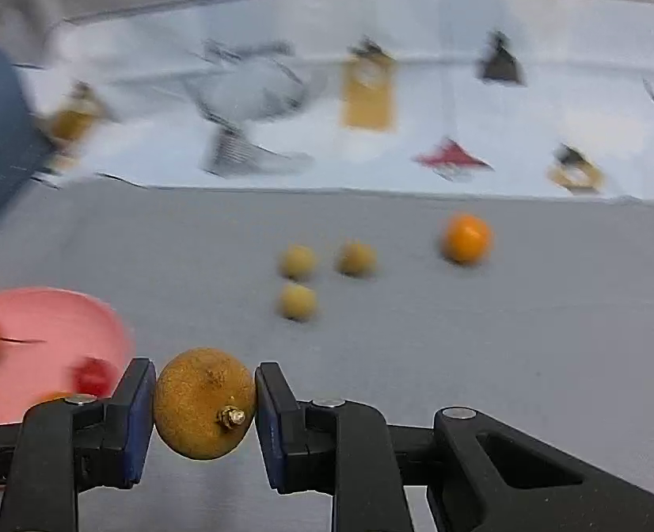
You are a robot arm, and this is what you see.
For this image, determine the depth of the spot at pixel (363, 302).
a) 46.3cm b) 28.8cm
a) 46.3cm
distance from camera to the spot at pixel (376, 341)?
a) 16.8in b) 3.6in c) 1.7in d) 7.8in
a) 16.8in
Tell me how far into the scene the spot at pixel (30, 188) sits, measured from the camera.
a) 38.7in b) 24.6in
b) 24.6in
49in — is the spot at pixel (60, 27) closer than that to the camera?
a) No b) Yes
b) Yes
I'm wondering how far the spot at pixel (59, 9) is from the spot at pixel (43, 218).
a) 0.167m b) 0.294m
b) 0.294m
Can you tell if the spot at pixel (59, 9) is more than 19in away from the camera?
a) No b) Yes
b) Yes
